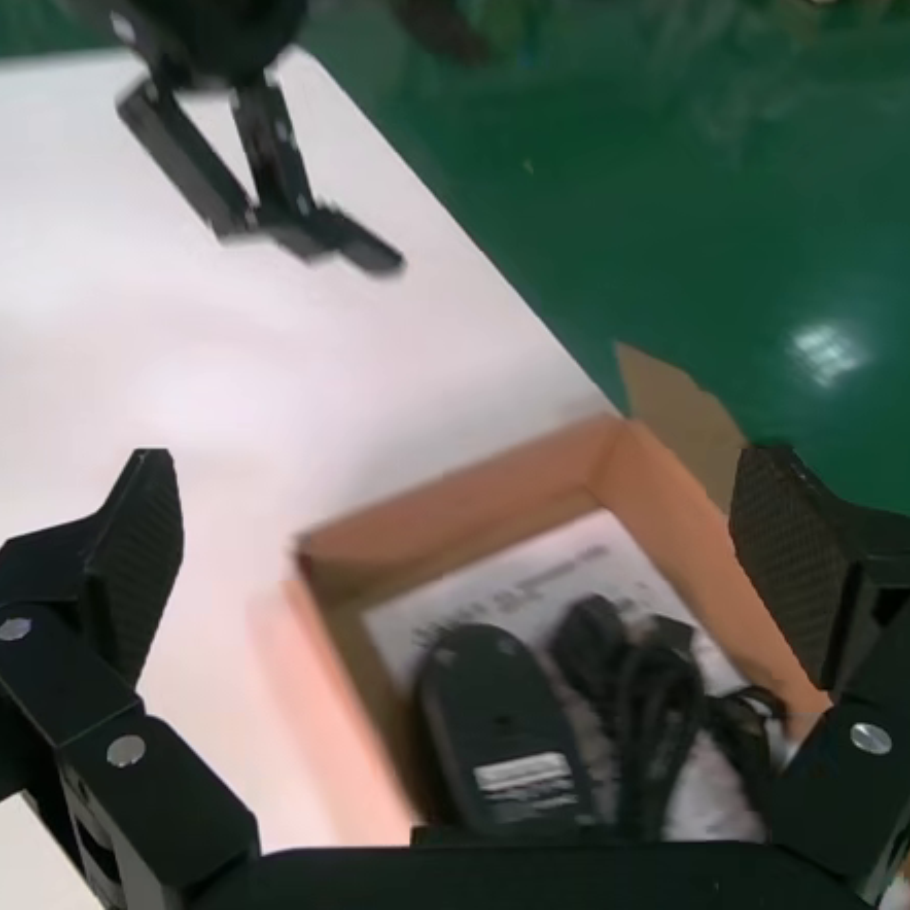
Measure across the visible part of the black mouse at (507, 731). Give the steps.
Physical span ≈ 5.4 cm
Endpoints: (434, 757), (562, 712)
Span in pixels = √((562 - 434)² + (757 - 712)²) = 136 px
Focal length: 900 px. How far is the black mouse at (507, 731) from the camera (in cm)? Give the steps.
Distance = focal length · physical span / span in pixels = 900 · 5.4 / 136 = 35.7 cm
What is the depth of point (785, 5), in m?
2.98
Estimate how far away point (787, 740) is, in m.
0.39
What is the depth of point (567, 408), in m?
0.51
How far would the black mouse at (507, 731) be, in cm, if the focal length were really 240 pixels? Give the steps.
Distance = focal length · physical span / span in pixels = 240 · 5.4 / 136 = 9.5 cm
